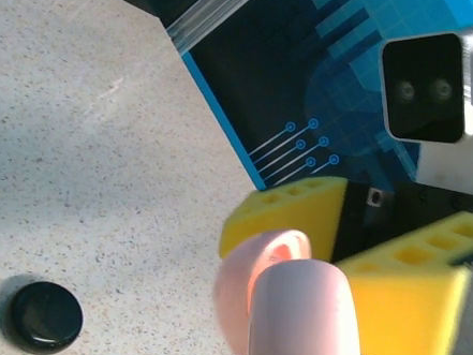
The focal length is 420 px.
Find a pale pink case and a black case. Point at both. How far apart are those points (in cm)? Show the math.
Pale pink case: at (297, 351), depth: about 6.7 cm
Black case: at (46, 315), depth: about 26.7 cm
Difference across the image: about 16.6 cm
Depth difference = 26.7 - 6.7 = 20.0 cm
Total distance = sqrt(difference across the image^2 + depth difference^2) = sqrt(16.6^2 + 20.0^2) = 26.0 cm
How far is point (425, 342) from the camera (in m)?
0.103
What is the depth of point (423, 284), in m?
0.102
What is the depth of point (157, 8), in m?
0.694
